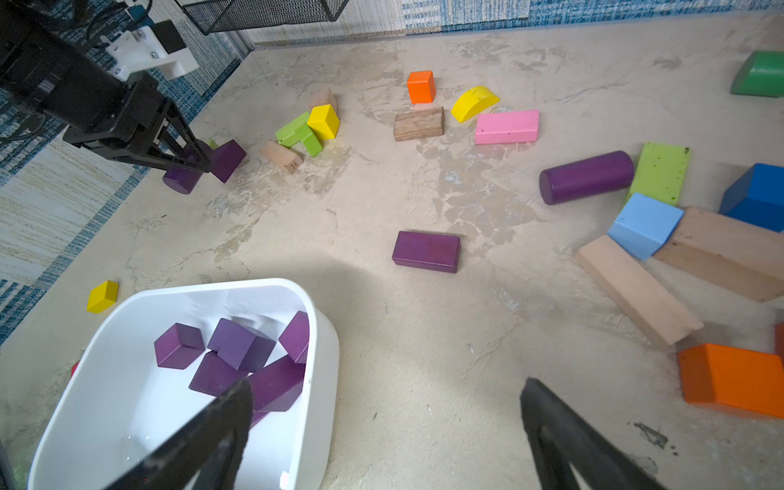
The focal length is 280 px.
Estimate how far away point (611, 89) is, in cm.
28.6
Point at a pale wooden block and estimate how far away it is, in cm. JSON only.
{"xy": [660, 315], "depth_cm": 18.0}
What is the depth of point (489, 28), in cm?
42.3
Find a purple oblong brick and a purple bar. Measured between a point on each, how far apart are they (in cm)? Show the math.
Purple oblong brick: pixel (181, 342), depth ~ 27.2 cm
Purple bar: pixel (602, 174), depth ~ 22.2 cm
Offset across the image ~ 40.4 cm
Depth offset = 27.2 - 22.2 = 5.0 cm
Distance = sqrt(offset across the image**2 + depth offset**2) = sqrt(40.4**2 + 5.0**2) = 40.7 cm
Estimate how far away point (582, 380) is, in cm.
19.0
